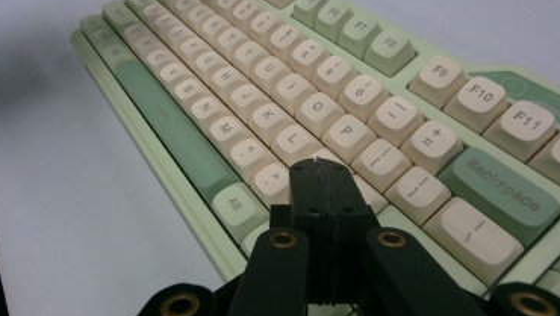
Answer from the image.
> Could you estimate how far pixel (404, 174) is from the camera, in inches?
~4.9in.
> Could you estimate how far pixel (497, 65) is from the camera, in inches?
~5.7in.
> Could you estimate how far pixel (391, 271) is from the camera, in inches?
~2.3in.
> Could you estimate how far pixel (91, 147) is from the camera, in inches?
~8.3in.
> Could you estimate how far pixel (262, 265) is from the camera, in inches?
~2.4in.
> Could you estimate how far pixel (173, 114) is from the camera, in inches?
~6.7in.
